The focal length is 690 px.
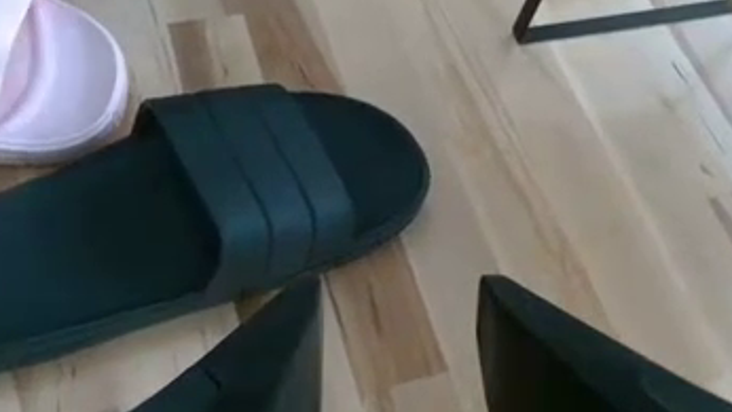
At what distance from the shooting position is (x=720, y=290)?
14.41 inches

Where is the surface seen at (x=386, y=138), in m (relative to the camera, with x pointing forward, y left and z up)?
(0.344, -0.010, 0.034)

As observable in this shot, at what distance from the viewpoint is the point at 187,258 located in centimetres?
29.5

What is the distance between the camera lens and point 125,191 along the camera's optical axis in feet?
1.001

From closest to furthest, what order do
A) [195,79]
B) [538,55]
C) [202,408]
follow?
[202,408]
[195,79]
[538,55]

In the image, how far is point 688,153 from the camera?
0.405 metres

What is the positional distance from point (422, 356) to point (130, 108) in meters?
0.199

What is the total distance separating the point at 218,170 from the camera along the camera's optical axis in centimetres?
28.1

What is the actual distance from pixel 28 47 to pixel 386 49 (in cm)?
19.5

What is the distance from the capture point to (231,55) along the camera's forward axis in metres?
0.388

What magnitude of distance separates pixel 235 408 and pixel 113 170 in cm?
26.7

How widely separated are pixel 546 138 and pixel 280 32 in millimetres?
167

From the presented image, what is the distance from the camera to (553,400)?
0.256ft

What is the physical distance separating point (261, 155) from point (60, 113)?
4.35 inches

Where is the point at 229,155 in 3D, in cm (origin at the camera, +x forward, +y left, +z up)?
(28.7, 5.7, 2.1)

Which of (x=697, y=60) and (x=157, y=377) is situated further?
(x=697, y=60)

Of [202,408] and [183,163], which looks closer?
[202,408]

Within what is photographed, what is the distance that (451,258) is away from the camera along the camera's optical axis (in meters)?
0.350

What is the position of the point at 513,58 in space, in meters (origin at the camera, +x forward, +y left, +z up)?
(0.419, -0.089, 0.090)

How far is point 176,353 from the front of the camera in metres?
0.307

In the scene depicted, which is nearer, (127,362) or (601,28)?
(127,362)

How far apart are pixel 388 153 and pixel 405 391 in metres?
0.114

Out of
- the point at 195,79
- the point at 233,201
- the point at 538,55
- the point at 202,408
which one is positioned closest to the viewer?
the point at 202,408
